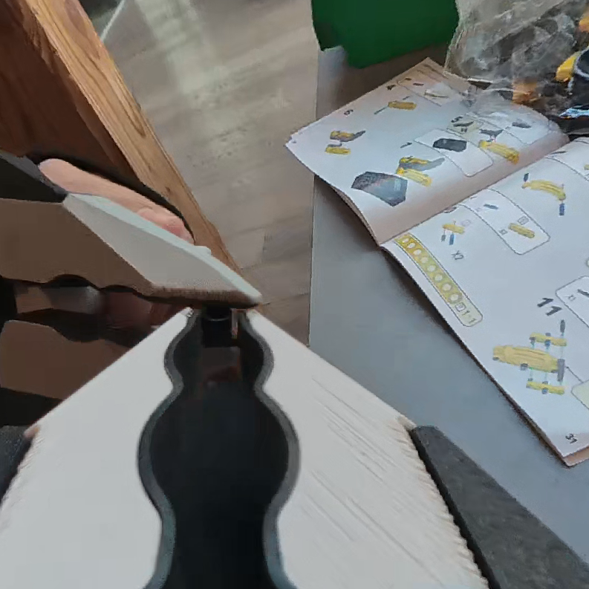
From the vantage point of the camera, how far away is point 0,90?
86.2cm

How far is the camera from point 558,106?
0.388 m

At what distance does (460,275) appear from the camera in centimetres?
34.2

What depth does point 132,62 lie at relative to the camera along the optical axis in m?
3.390

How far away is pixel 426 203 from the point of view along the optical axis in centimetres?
39.4
